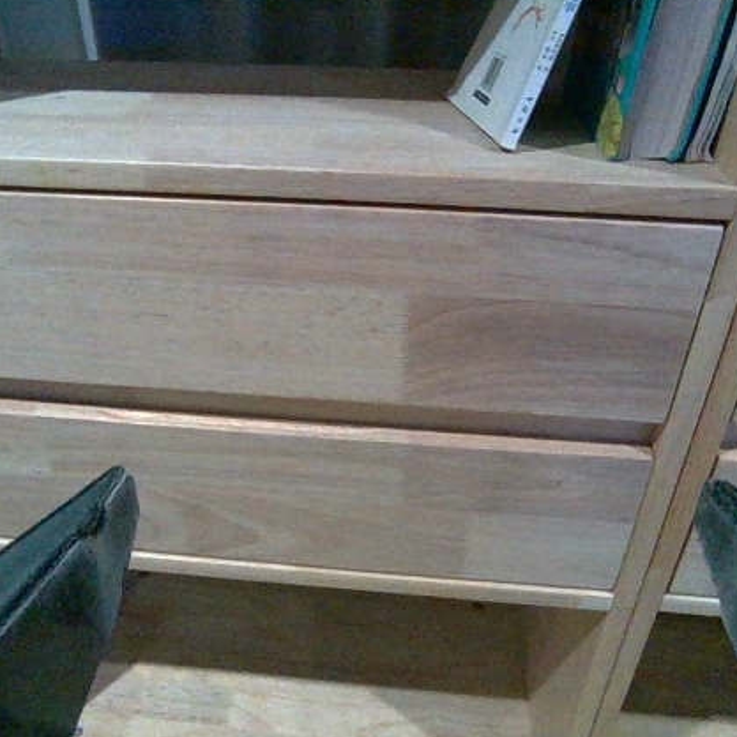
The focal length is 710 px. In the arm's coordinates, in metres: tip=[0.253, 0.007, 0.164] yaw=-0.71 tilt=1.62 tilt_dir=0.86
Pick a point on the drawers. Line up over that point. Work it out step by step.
Drawers: at (264, 299)
Going straight down, the gripper lands at: (395, 719)
Error right in the image: about -0.056 m
Error up in the image: about 0.307 m
Image right, in the arm's axes = (cos(yaw), sin(yaw)) = (cos(-0.71), sin(-0.71)) = (0.758, -0.652)
Image up, in the arm's axes = (-sin(yaw), cos(yaw)) = (0.652, 0.758)
Move = error right * image right + error up * image up = -0.056 * (0.758, -0.652) + 0.307 * (0.652, 0.758) = (0.158, 0.269) m
Goal = tip + move = (0.253, 0.007) + (0.158, 0.269) = (0.411, 0.276) m
Length of the move = sqrt(0.158^2 + 0.269^2) = 0.312 m
Lined up already (within 0.02 m)? 0.312 >= 0.02, so no
